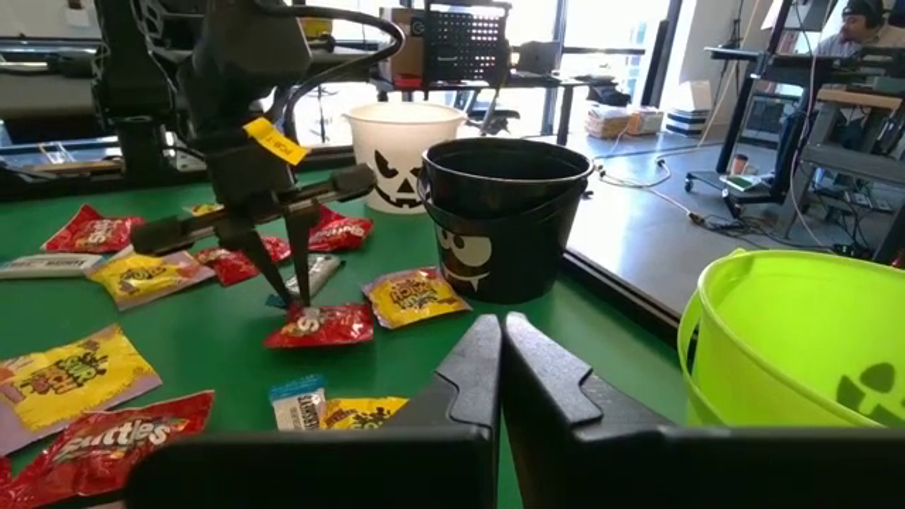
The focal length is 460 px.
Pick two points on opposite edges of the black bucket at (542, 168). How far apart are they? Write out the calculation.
Physical size ~ 12.4 cm
Edges: (429, 178), (586, 178)
Size in the image = 586 - 429 = 157 px
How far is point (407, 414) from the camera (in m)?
0.062
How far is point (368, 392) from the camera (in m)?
0.301
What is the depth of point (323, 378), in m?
0.309
